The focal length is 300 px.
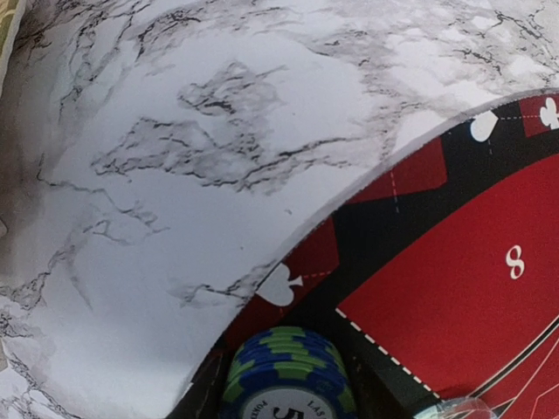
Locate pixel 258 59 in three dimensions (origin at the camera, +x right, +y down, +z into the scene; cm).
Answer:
(-0.9, -5.1, 8.8)

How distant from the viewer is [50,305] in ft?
0.319

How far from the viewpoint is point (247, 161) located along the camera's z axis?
3.58 inches

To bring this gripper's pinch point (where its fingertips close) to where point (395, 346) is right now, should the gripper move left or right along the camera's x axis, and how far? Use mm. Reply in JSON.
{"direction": "right", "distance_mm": 39}

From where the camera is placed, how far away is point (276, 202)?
9.2 cm

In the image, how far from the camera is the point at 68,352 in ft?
0.325

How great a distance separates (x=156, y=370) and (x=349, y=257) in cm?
8.6

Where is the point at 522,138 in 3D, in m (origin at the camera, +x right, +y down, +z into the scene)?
(0.092, -0.030, 0.086)

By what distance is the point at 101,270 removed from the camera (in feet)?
0.312

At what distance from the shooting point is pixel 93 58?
0.288 ft

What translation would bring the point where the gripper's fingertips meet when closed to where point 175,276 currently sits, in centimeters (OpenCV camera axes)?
(-3.8, -3.2, 0.2)

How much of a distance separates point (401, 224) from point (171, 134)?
0.264 feet

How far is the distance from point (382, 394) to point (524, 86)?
0.126 meters

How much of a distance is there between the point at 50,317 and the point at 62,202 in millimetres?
54

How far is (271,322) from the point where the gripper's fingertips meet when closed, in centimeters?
1.9

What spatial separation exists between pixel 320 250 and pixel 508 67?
4.22 inches

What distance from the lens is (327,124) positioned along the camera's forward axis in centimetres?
8.9

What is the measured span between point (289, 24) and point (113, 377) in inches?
6.11

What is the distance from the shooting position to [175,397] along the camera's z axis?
3.91 inches

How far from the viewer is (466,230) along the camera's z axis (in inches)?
3.54

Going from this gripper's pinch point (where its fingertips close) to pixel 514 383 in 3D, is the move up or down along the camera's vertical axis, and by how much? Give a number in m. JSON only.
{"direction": "down", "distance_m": 0.027}

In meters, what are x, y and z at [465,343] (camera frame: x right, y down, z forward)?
(0.071, 0.050, 0.094)
